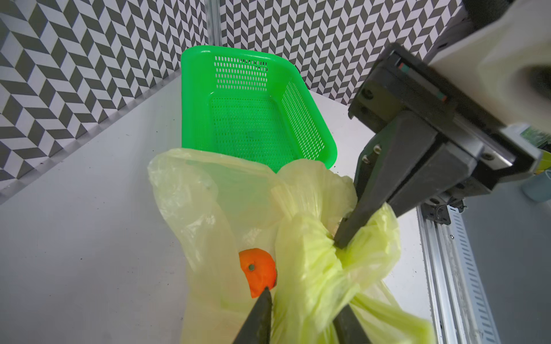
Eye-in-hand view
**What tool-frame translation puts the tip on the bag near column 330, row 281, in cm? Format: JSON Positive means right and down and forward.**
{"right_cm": 1.5, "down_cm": -2.1, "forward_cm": -1.0}

